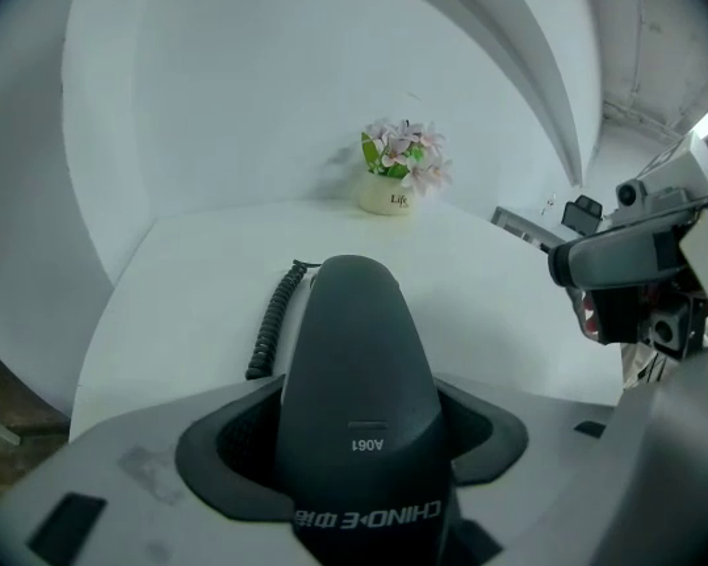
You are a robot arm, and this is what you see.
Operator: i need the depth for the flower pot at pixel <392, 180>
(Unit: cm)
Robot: 34.3 cm
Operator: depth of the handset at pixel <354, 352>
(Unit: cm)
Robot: 8.5 cm
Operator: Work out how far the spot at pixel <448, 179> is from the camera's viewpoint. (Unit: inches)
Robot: 12.7 in
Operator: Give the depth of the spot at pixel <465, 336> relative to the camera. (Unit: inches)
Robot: 6.8 in
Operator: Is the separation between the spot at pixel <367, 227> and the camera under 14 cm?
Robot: no
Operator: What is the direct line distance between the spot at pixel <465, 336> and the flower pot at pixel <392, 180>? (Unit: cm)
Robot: 30.0 cm
